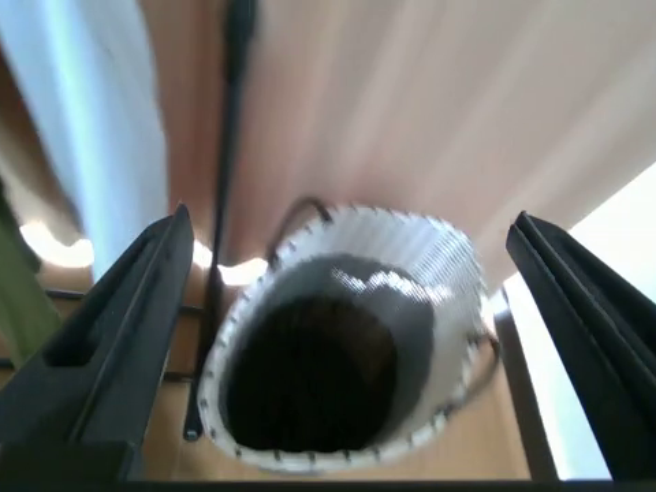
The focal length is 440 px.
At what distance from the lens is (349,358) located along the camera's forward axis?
941 mm

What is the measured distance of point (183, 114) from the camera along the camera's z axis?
610 millimetres

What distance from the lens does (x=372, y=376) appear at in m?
0.926

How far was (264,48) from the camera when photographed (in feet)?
1.793

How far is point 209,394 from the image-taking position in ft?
1.707

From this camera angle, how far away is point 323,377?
0.909m
